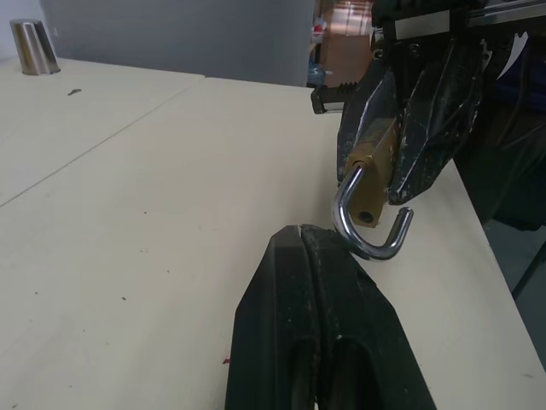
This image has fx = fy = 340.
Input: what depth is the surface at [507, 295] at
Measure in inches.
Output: 7.9 inches
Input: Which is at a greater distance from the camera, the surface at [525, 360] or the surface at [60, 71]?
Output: The surface at [60, 71]
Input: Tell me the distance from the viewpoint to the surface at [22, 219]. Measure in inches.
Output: 9.4 inches
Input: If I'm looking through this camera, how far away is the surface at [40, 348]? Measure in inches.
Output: 6.3 inches
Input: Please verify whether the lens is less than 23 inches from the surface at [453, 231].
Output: Yes
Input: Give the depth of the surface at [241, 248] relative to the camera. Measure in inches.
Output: 8.6 inches
